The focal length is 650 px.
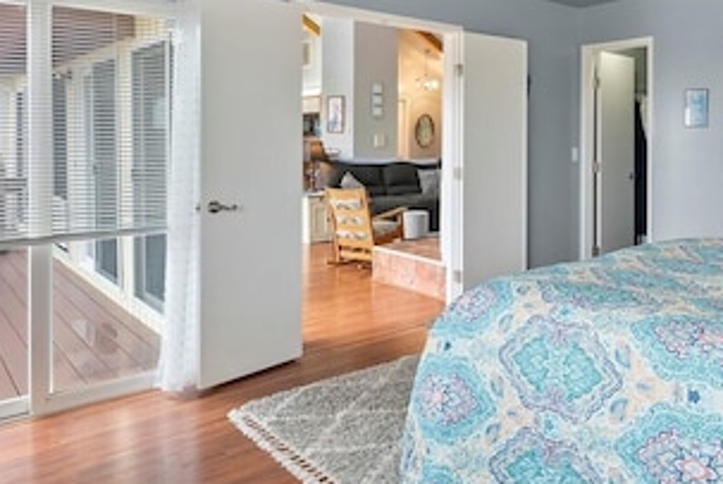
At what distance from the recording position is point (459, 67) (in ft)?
15.2

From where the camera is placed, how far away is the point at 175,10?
3.51 meters

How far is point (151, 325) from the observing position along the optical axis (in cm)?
388

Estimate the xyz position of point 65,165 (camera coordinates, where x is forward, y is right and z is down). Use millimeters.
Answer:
(3405, -1353, -394)

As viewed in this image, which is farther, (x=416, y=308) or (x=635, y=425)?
(x=416, y=308)

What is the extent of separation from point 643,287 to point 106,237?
8.66 feet

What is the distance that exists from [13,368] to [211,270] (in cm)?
94

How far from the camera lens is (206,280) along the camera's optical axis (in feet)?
11.8

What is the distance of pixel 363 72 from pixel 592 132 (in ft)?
13.4

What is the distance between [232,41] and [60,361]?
69.1 inches

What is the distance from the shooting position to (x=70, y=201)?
3.44 metres

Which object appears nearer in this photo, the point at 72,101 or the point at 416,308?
the point at 72,101

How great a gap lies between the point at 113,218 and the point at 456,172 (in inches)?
89.9

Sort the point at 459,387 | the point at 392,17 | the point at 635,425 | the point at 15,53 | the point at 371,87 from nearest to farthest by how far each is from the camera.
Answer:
the point at 635,425, the point at 459,387, the point at 15,53, the point at 392,17, the point at 371,87

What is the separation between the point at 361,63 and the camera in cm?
866

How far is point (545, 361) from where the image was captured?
1893mm

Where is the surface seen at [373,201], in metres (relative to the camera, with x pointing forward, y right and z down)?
(7.58, 0.18, -0.49)

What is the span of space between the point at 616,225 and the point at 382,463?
4166mm

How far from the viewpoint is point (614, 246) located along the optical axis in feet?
19.8

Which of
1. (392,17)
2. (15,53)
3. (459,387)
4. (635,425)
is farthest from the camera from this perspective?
(392,17)

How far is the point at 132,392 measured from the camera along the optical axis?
3741 mm

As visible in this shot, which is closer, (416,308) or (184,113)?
(184,113)

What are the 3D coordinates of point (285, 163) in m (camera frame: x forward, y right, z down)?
(3.83, -0.40, -0.47)
